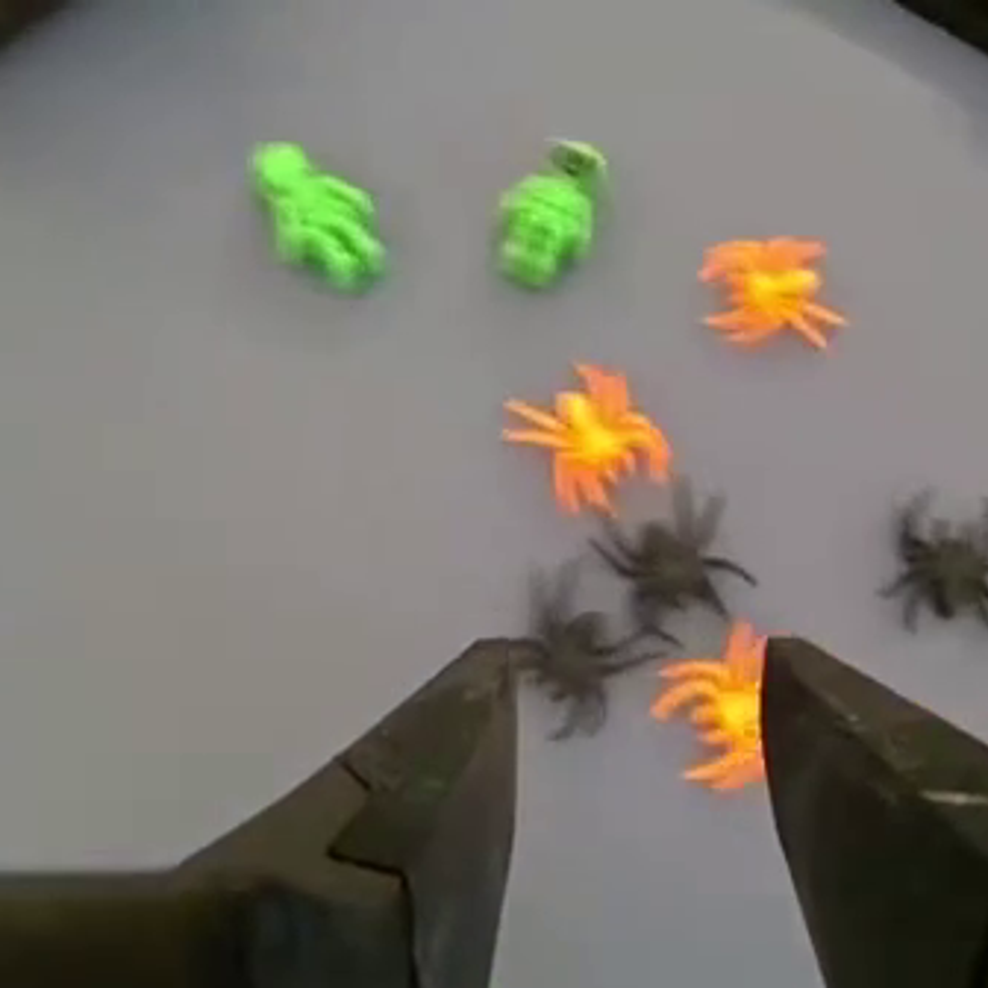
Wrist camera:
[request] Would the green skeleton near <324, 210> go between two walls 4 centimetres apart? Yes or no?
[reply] Yes
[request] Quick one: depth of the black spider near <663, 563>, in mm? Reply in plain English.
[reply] From where the picture was taken, the black spider near <663, 563> is about 193 millimetres away.
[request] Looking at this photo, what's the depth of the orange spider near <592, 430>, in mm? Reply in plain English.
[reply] The depth of the orange spider near <592, 430> is 200 millimetres.
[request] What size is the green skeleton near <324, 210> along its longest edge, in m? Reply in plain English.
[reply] The span of the green skeleton near <324, 210> along its longest direction is 0.036 metres.
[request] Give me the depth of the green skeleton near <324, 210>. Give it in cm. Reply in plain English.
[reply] The z-distance from the camera to the green skeleton near <324, 210> is 20.4 centimetres.
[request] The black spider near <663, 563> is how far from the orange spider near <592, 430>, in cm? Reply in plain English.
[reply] distance from the orange spider near <592, 430> to the black spider near <663, 563> is roughly 3.1 centimetres
